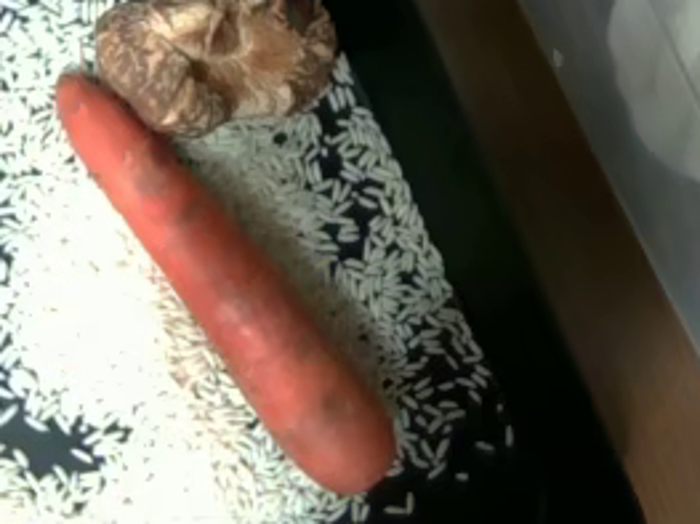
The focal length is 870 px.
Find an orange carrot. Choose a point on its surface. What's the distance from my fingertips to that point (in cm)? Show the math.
Where the fingertips would meet: at (331, 471), depth ≈ 9.5 cm
Orange carrot: at (320, 410), depth ≈ 22.4 cm
Ahead = object depth - fingertip depth = 22.4 - 9.5 = 12.9 cm
Right of the fingertips ≈ -0.4 cm
Down from the fingertips ≈ 3.0 cm
Distance = √(ahead² + right² + down²) = √(12.9² + (-0.4)² + 3.0²) = 13.3 cm
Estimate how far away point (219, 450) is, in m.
0.245
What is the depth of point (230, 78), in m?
0.236
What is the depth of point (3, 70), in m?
0.232
